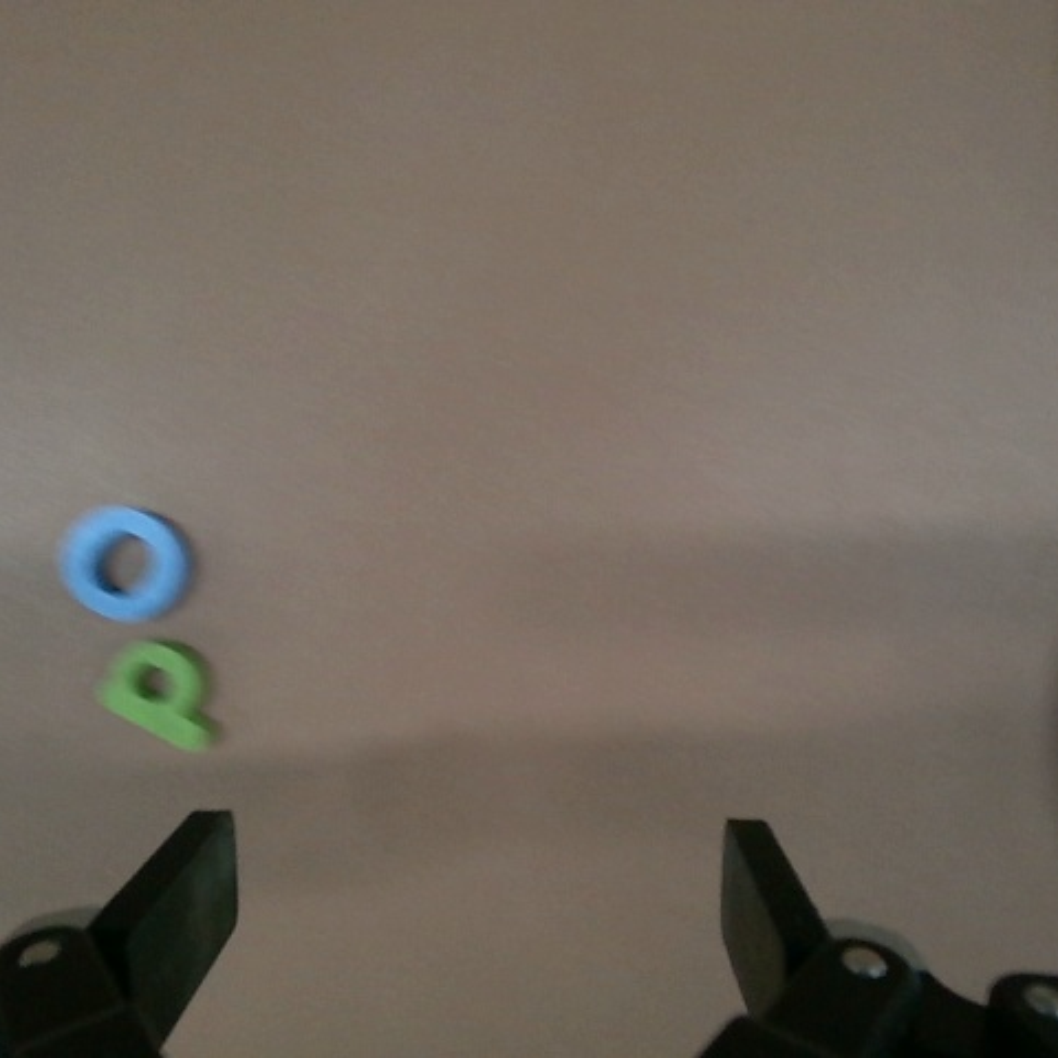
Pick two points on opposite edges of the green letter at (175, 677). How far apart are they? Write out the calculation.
Real span: about 2.6 cm
Endpoints: (147, 729), (191, 650)
Apparent span = sqrt((191 - 147)^2 + (729 - 650)^2) = 90 px
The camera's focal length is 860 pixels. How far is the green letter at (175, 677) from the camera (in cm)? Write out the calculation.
Depth = focal length * real span / apparent span = 860 * 2.6 / 90 = 24.8 cm
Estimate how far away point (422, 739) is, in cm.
26.0
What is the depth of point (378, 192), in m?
0.26
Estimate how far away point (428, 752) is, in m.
0.26
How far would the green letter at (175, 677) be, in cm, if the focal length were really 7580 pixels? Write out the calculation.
Depth = focal length * real span / apparent span = 7580 * 2.6 / 90 = 219.0 cm
